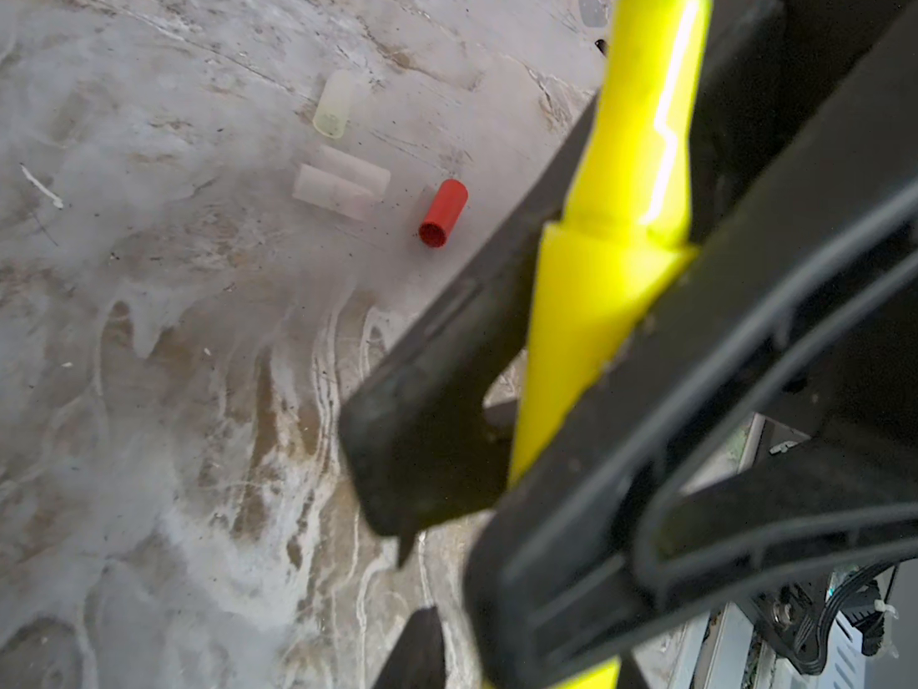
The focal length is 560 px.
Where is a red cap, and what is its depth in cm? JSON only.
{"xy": [443, 213], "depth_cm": 29.6}
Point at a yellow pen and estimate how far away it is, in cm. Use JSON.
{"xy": [599, 282], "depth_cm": 5.4}
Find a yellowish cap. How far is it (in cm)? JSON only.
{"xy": [332, 103], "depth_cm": 30.3}
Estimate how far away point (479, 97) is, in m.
0.39
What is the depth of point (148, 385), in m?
0.19
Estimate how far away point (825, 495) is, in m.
0.07
